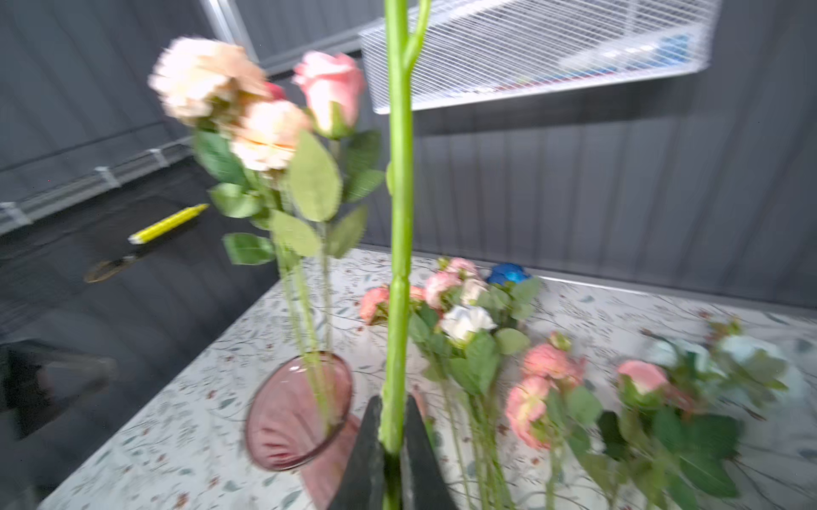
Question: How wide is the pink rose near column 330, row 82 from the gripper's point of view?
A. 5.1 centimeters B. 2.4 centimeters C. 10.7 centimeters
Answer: A

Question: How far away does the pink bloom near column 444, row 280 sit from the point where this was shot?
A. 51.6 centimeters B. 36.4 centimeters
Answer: A

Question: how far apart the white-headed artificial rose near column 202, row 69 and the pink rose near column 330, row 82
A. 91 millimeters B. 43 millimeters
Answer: A

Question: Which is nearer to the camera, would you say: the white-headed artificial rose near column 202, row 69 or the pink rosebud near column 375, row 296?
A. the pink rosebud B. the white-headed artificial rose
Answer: B

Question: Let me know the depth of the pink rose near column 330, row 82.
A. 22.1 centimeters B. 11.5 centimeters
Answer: A

